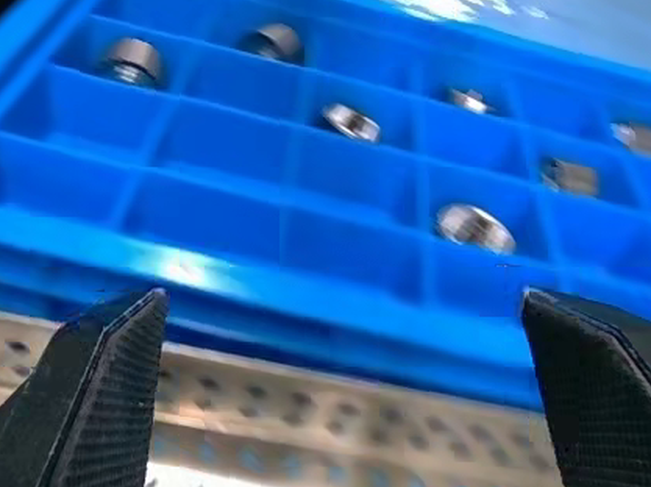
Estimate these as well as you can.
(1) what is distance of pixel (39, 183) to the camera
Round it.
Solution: 22 cm.
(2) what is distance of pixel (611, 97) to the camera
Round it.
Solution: 35 cm.
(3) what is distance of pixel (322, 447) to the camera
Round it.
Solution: 20 cm.
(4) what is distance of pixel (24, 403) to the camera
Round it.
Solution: 6 cm.
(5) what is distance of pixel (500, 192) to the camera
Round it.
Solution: 27 cm.
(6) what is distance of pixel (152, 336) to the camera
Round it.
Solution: 9 cm.
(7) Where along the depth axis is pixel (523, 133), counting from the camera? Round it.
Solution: 31 cm.
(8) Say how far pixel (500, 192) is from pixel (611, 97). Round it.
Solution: 13 cm.
